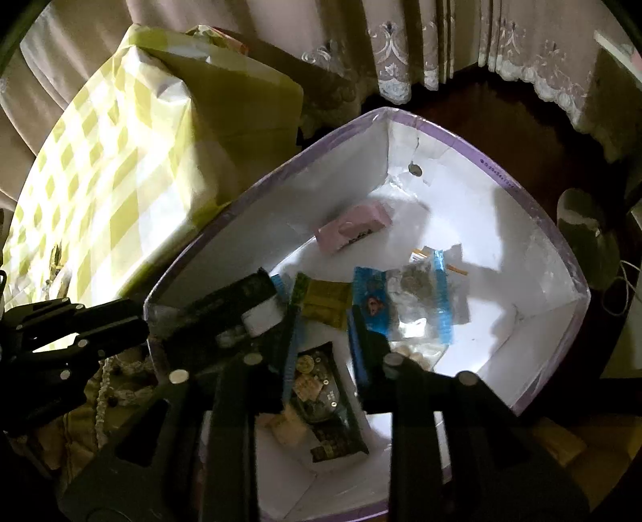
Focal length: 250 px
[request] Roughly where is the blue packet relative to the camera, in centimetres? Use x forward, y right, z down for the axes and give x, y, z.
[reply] 23.2, 4.5, 4.6
